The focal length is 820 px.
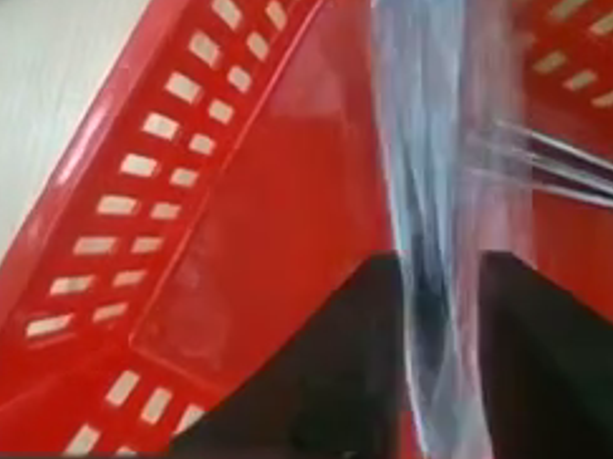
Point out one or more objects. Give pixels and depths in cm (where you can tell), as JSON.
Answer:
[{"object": "narrow clear-wrapped packet", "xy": [435, 64]}, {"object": "red bin", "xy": [198, 165], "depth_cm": 15.7}]

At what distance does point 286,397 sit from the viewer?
6.8 centimetres

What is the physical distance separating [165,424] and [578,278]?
0.088m

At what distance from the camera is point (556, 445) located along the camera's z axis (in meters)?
0.075

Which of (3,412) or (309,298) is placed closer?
(3,412)

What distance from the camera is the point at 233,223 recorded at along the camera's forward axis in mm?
171

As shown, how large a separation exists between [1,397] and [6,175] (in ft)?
0.187

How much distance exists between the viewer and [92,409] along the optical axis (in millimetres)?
148

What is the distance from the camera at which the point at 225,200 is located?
0.171m

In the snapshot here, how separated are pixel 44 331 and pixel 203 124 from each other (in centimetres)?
4.4

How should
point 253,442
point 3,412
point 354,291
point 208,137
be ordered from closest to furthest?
point 253,442 → point 354,291 → point 3,412 → point 208,137

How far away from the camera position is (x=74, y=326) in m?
0.141

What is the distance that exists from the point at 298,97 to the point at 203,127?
0.029 meters

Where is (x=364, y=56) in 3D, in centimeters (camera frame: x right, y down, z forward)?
(1.2, -3.6, 16.9)

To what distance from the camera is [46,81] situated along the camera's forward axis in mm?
169

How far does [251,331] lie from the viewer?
17.2cm

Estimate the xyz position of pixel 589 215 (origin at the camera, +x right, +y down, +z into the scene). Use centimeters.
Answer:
(6.0, -0.3, 17.0)
